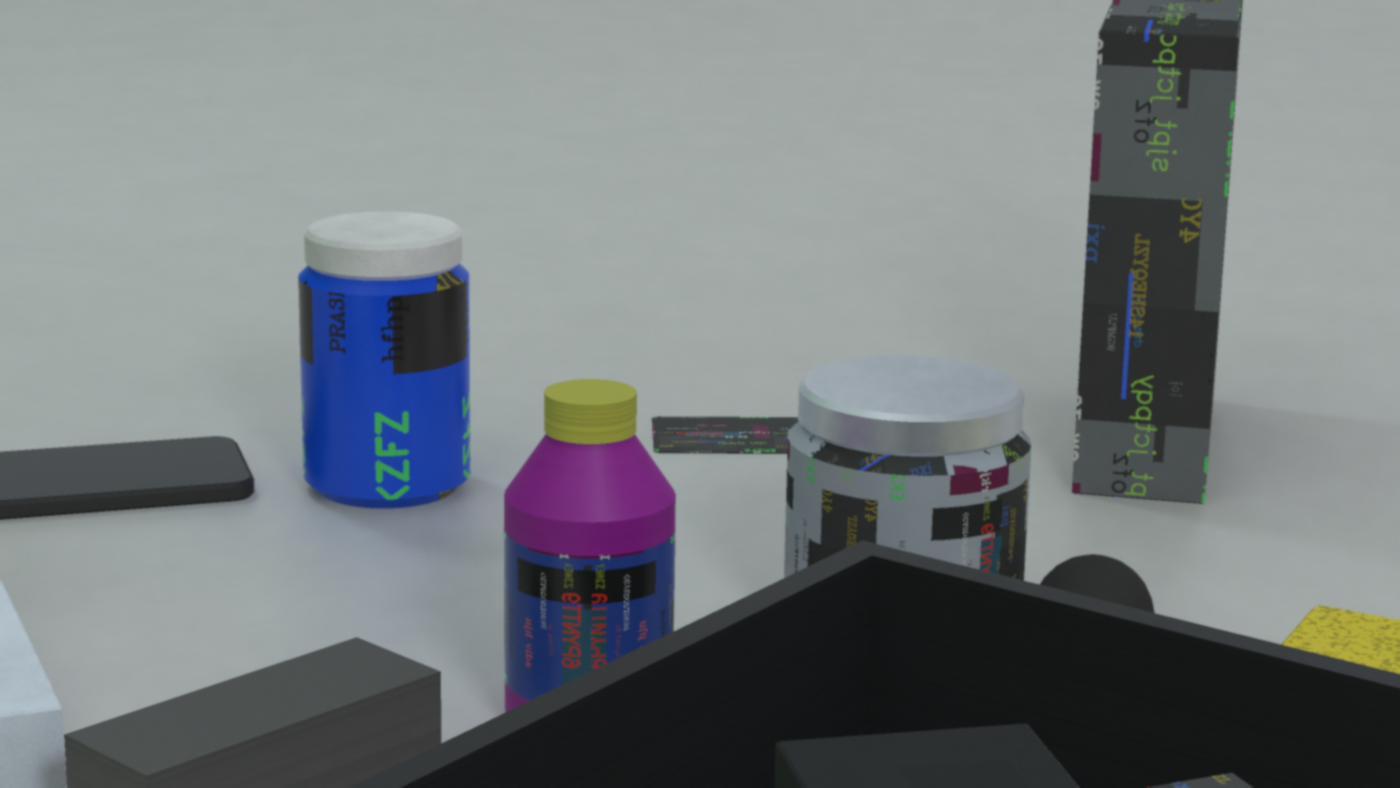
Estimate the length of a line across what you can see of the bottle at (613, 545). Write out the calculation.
True size ≈ 5.5 cm
Edge pixels: (504, 545), (674, 545)
Apparent size = 674 − 504 = 170 px
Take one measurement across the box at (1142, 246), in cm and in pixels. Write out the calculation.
True size ≈ 5.6 cm
Edge pixels: (1086, 242), (1223, 252)
Apparent size = √((1223 − 1086)² + (252 − 242)²) = 137 px
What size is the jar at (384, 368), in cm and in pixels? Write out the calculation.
True size ≈ 12.3 cm
Edge pixels: (383, 212), (385, 508)
Apparent size = √((385 − 383)² + (508 − 212)²) = 296 px
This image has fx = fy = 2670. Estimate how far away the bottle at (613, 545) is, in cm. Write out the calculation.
Distance from the camera = focal length × true size ÷ apparent size = 2670 × 5.5 ÷ 170 = 86.4 cm
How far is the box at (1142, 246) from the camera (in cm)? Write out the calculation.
Distance from the camera = focal length × true size ÷ apparent size = 2670 × 5.6 ÷ 137 = 109.1 cm
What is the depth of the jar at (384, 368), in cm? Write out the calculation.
Distance from the camera = focal length × true size ÷ apparent size = 2670 × 12.3 ÷ 296 = 110.9 cm
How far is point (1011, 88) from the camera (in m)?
2.107
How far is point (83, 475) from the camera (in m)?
1.108
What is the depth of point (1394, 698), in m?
0.738
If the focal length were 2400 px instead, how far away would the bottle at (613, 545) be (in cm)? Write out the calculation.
Distance from the camera = focal length × true size ÷ apparent size = 2400 × 5.5 ÷ 170 = 77.6 cm
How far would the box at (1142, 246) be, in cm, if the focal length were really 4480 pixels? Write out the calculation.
Distance from the camera = focal length × true size ÷ apparent size = 4480 × 5.6 ÷ 137 = 183.1 cm
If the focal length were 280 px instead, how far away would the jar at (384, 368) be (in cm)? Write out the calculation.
Distance from the camera = focal length × true size ÷ apparent size = 280 × 12.3 ÷ 296 = 11.6 cm
